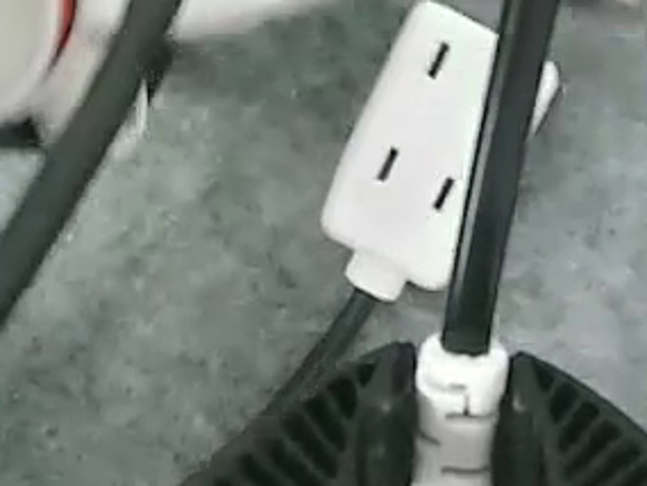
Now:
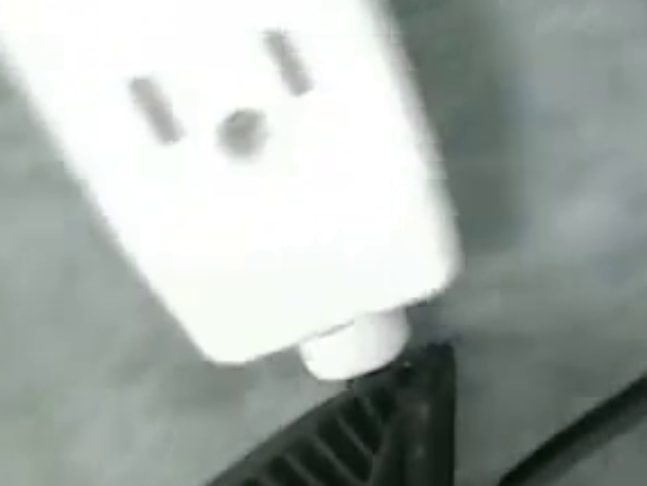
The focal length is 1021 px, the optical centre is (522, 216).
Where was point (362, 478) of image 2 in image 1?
on the gripper
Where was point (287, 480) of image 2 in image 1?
on the gripper
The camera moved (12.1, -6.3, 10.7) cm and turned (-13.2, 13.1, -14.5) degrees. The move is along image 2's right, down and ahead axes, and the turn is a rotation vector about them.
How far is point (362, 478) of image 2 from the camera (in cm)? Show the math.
Same point in image 1: it moves with the camera, so can't triangulate
Depth: about 10.5 cm
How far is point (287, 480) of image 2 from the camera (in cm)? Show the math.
Same point in image 1: it moves with the camera, so can't triangulate
Depth: about 10.0 cm
